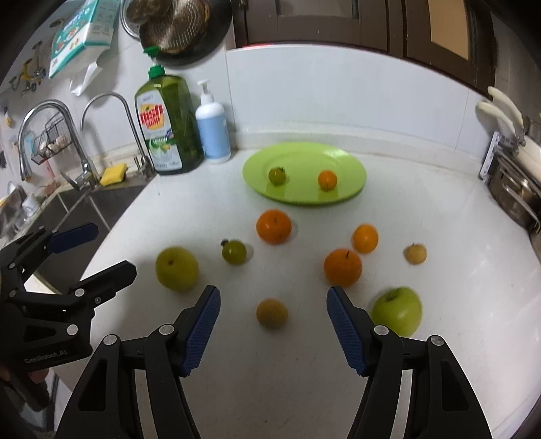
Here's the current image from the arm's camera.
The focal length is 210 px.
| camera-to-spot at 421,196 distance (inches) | 12.5 |
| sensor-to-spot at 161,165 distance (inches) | 15.4 |
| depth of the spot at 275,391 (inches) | 5.5 |
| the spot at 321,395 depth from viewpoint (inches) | 5.3 |
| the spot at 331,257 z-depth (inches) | 8.0 |
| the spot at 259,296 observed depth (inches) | 8.3 |
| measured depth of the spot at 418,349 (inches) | 2.4 |
